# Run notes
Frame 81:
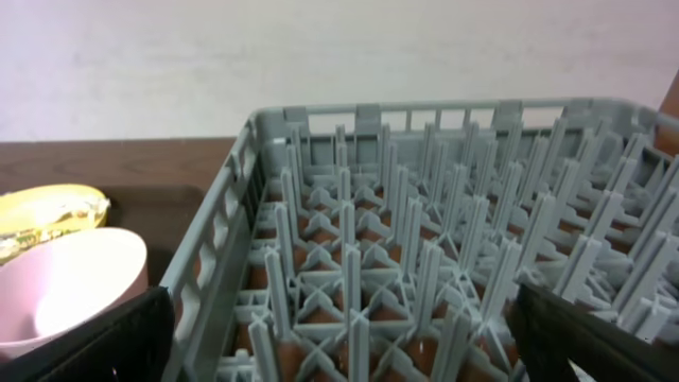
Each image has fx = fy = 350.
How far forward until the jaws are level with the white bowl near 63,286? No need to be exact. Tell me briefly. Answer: 0.17 meters in the pointing direction.
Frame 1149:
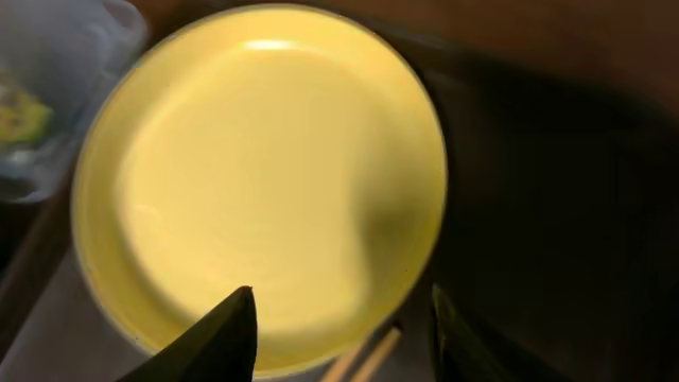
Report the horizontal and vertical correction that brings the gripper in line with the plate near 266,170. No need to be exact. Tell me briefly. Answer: 0.04 meters left and 0.00 meters up should do it.
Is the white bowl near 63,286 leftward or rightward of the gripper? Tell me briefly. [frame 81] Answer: I'd say left.
